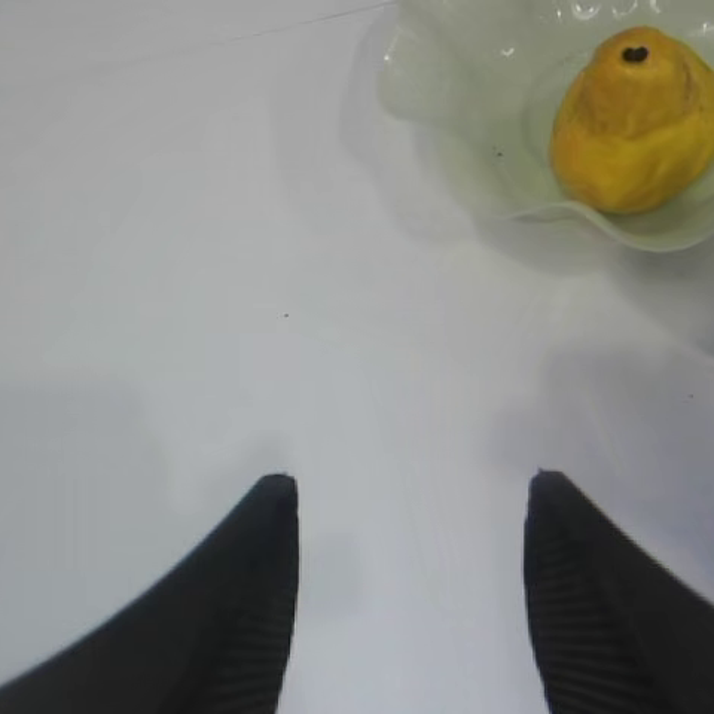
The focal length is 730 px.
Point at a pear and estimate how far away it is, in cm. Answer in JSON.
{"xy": [641, 119], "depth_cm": 28.4}
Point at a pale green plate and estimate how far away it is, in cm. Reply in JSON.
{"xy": [441, 134], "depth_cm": 32.4}
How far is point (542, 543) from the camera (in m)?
0.105
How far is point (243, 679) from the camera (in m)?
0.086
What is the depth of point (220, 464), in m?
0.316
